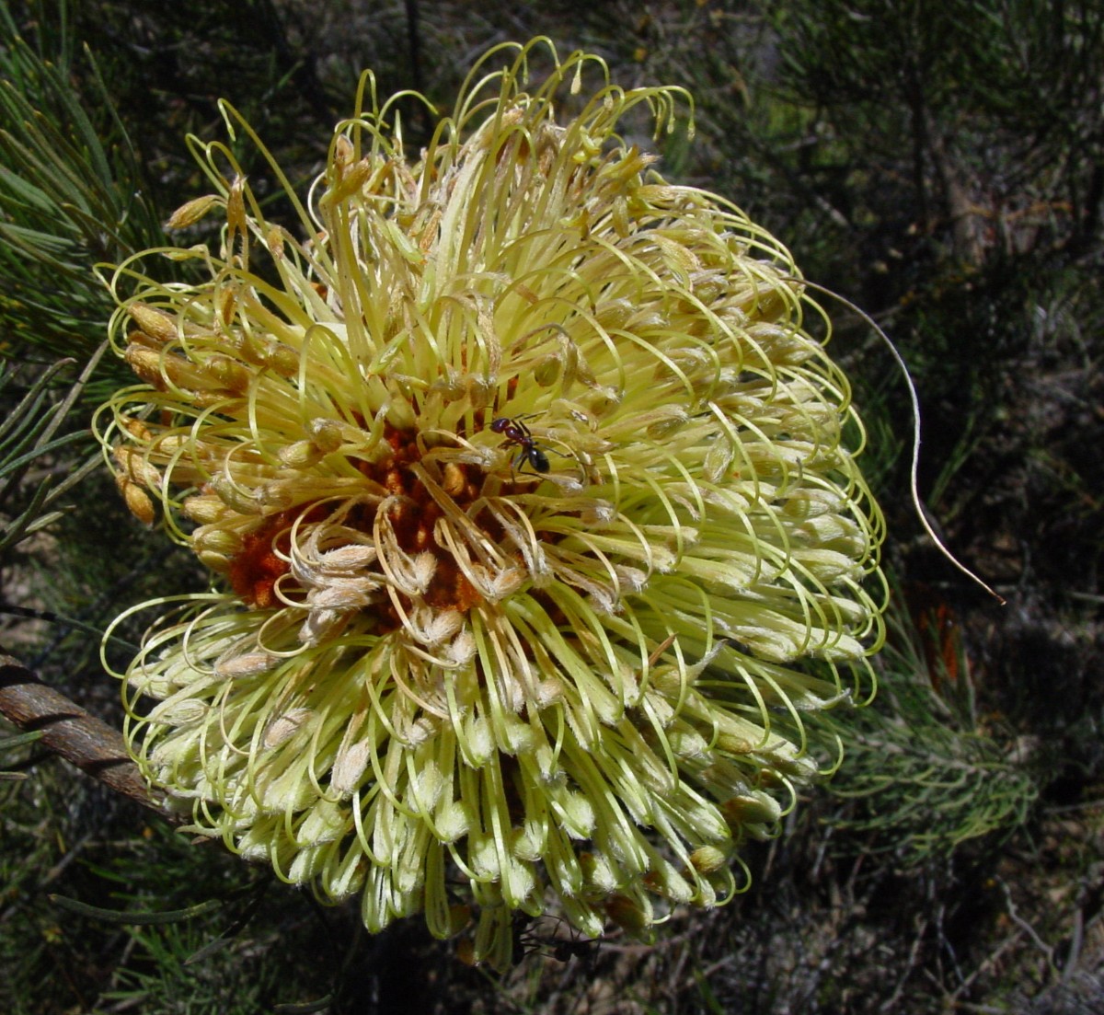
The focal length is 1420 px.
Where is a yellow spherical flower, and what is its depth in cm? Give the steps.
Position in the image: (492, 520)
Endpoints: (486, 56), (506, 958)
Size in pixels = √((506 - 486)² + (958 - 56)²) = 902 px
True size ≈ 8.2 cm
Distance from the camera = focal length × true size / size in pixels = 1420 × 8.2 / 902 = 12.9 cm
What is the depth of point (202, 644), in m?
0.135
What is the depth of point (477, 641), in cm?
12.4
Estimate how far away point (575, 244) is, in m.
0.132
